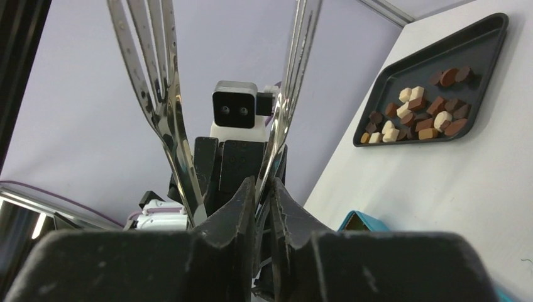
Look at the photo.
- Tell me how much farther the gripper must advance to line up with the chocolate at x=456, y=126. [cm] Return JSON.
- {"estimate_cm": 22.7}
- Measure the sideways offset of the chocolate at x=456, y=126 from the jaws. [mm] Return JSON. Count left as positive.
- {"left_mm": -311}
